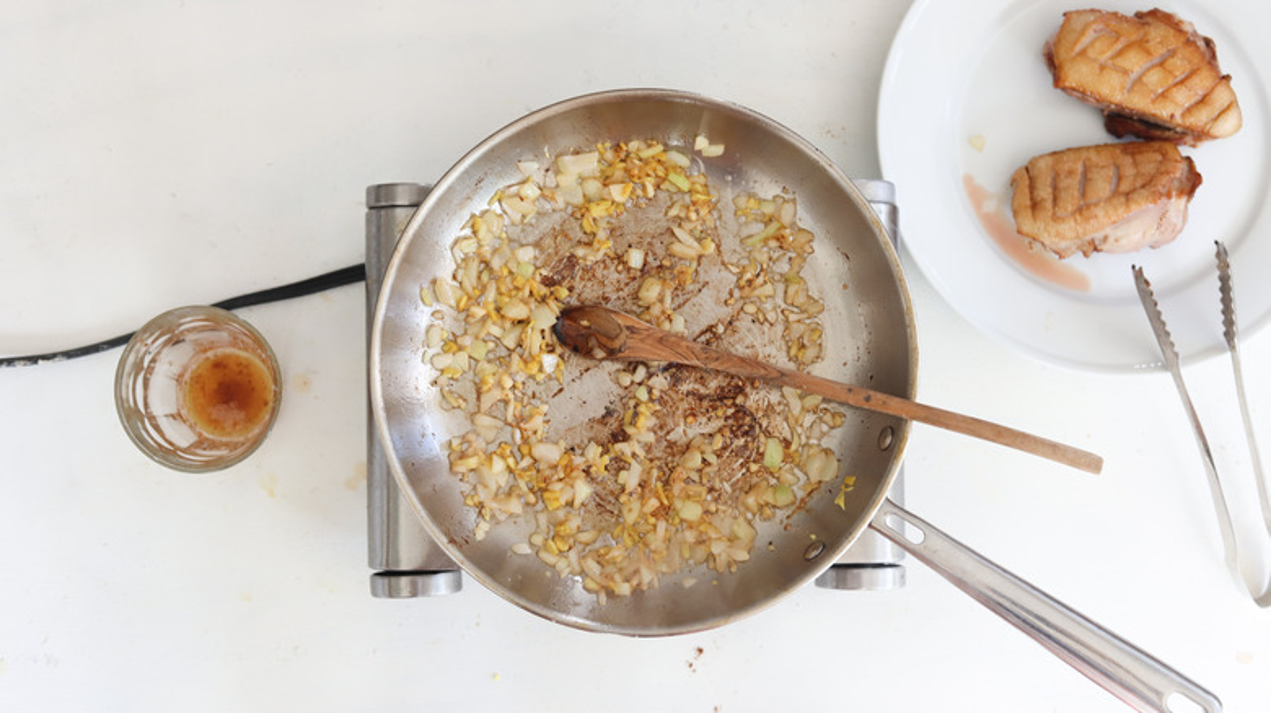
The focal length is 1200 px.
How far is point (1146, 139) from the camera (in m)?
0.662
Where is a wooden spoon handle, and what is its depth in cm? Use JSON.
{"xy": [892, 406], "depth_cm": 56.5}
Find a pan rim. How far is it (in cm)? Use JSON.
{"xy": [393, 279], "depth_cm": 58.1}
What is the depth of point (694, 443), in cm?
63.2
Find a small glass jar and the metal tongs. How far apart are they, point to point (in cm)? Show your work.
Small glass jar: at (197, 389), depth: about 65.3 cm
Metal tongs: at (1196, 424), depth: about 65.3 cm
Gap in the image plane: about 54.4 cm
Depth gap = 65.3 - 65.3 = 0.0 cm
Distance = sqrt(gap in the image plane^2 + depth gap^2) = sqrt(54.4^2 + 0.0^2) = 54.4 cm
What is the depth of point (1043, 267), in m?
0.655
